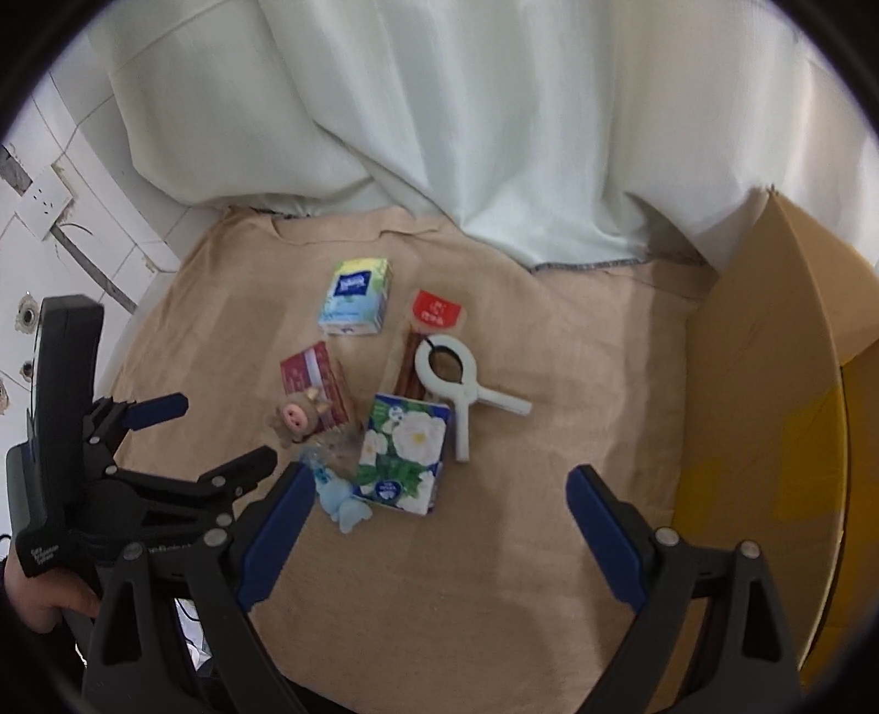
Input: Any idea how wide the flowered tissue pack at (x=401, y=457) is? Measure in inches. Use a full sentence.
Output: The flowered tissue pack at (x=401, y=457) is roughly 2.0in across.
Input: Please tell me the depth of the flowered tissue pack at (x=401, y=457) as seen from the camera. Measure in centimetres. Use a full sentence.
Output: From where the picture was taken, the flowered tissue pack at (x=401, y=457) is about 20.7cm away.
